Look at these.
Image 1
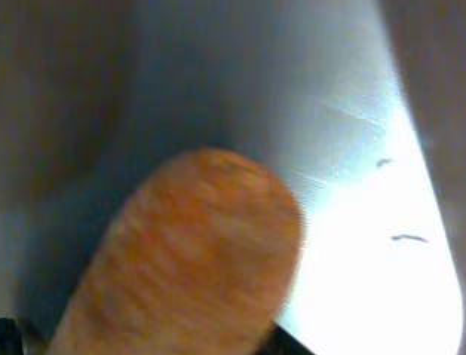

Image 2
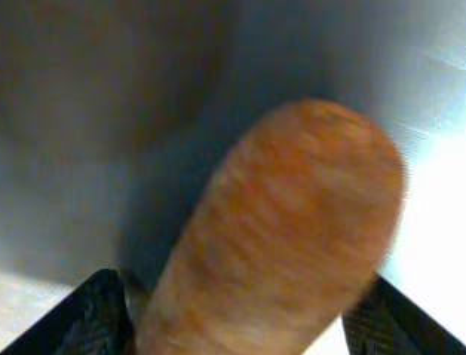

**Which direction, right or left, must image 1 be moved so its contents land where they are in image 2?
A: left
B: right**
B: right

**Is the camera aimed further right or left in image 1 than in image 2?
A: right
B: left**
A: right

